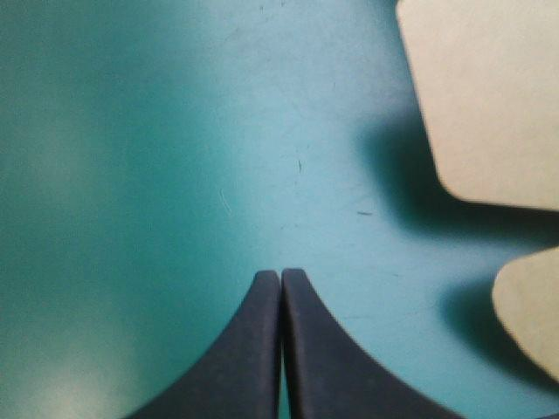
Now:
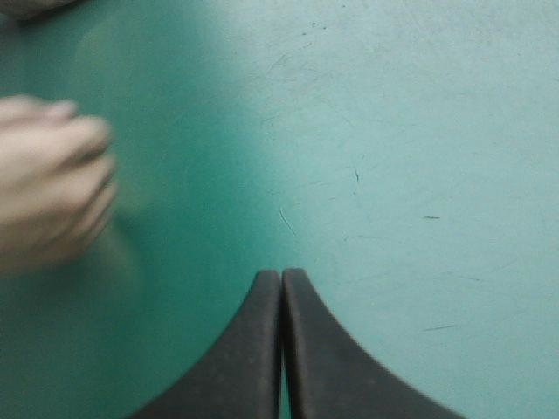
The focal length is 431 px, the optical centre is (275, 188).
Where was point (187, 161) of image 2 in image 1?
[129, 133]
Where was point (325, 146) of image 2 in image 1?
[272, 131]
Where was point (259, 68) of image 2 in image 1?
[212, 39]
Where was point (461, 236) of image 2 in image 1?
[388, 232]
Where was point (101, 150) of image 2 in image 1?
moved
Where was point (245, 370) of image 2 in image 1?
on the gripper
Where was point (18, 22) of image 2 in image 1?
out of view
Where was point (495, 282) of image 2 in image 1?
[412, 278]
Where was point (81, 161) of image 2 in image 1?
moved
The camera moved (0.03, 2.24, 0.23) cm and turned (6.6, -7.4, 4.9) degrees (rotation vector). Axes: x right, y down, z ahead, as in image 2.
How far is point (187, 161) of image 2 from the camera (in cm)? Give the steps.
In image 1: (129, 133)
Lens distortion: small
Corrected for the turn = (129, 133) rotated by (-6.6, 7.4, -4.9) degrees = (188, 194)
Parallax in y = 194 - 161 = 33 px
Pixels from centre = 194 - 188 = 6 px
Depth = (focal length × move down - pixels from centre × move ahead) / parallax = (431 × 2.24 - 6 × 0.23) / 33 = (965.44 - 1.38) / 33 = 964.06 / 33 = 29.2 cm
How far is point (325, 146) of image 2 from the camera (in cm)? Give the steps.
In image 1: (272, 131)
Lens distortion: small
Corrected for the turn = (272, 131) rotated by (-6.6, 7.4, -4.9) degrees = (325, 179)
Parallax in y = 179 - 146 = 33 px
Pixels from centre = 179 - 188 = -9 px
Depth = (focal length × move down - pixels from centre × move ahead) / parallax = (431 × 2.24 - (-9) × 0.23) / 33 = (965.44 - (-2.07)) / 33 = 967.51 / 33 = 29.3 cm
